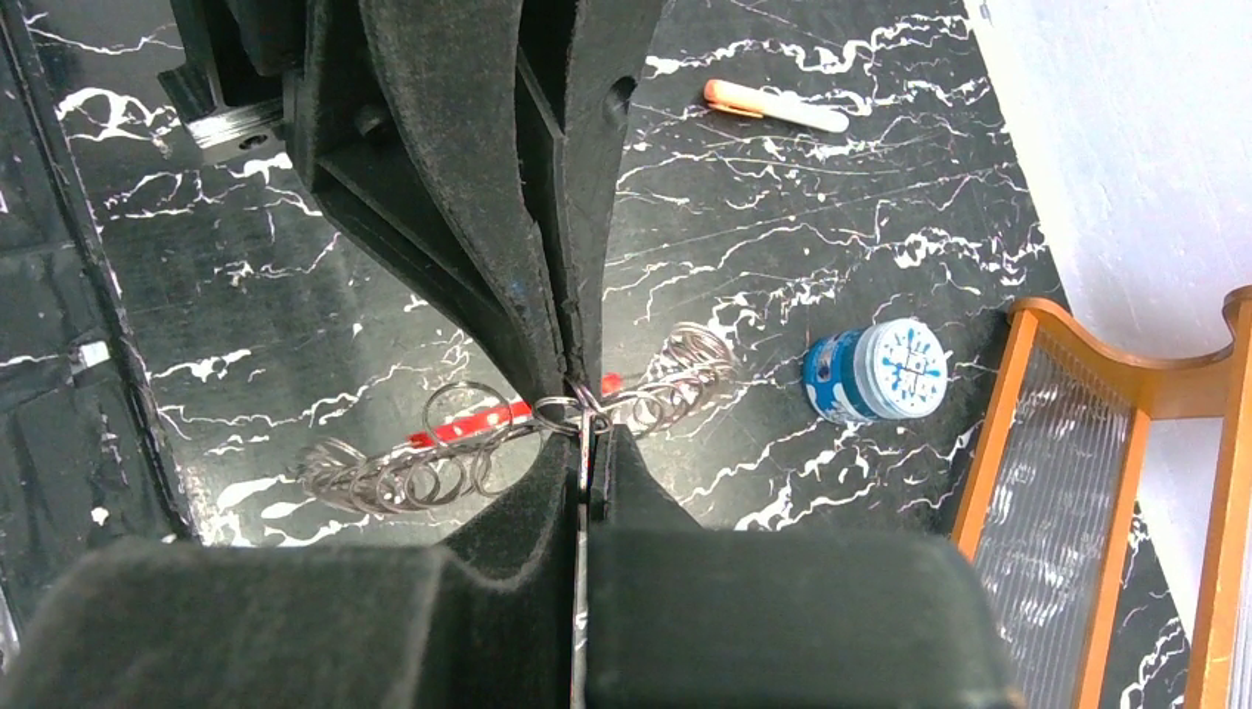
required jaw opening for the small blue tin: 2.3 inches
the small blue tin size along longest axis: 3.6 inches
